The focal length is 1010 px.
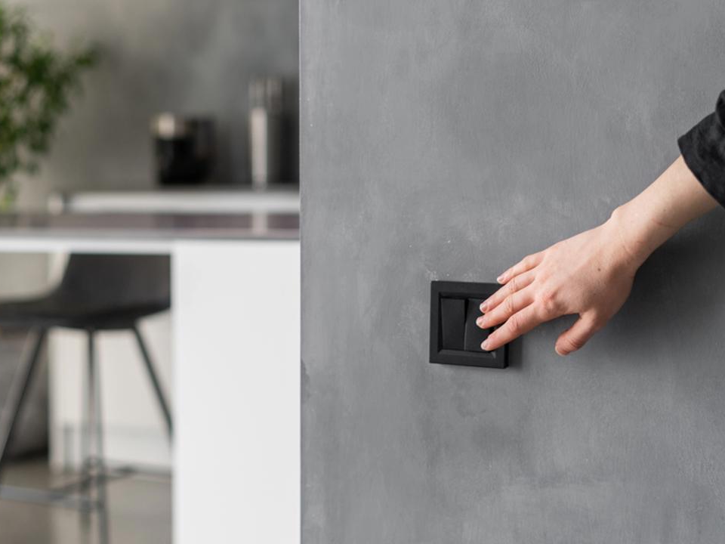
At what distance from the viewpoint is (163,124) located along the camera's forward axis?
14.1 ft

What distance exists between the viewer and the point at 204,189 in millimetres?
3845

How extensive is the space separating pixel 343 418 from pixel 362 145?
278 millimetres

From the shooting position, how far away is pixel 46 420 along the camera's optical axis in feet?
12.9

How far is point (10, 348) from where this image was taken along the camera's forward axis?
3.77 metres

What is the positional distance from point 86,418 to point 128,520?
550 mm

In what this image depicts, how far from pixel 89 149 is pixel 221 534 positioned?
11.6ft

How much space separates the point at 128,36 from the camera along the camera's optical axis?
4643mm

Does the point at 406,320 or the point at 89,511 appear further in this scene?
the point at 89,511

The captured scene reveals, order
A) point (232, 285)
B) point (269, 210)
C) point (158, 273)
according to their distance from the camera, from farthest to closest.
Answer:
1. point (269, 210)
2. point (158, 273)
3. point (232, 285)

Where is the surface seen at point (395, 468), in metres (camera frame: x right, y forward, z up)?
(0.03, 1.01, -0.20)

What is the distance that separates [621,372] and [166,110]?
13.0 feet

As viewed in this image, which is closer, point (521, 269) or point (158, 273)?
point (521, 269)

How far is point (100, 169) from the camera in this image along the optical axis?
15.5ft

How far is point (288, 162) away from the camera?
4286 millimetres

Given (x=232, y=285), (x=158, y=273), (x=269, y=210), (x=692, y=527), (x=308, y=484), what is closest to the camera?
(x=692, y=527)

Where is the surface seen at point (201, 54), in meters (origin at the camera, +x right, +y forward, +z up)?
(-0.72, 4.53, 0.97)

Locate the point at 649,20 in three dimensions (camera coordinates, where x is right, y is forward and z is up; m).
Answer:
(0.25, 0.88, 0.22)

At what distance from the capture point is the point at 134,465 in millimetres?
3596

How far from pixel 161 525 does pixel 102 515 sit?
36 centimetres

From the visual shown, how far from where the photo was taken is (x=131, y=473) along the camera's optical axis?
296 centimetres

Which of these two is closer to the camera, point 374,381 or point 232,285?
point 374,381

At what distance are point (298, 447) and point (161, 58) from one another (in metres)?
3.44
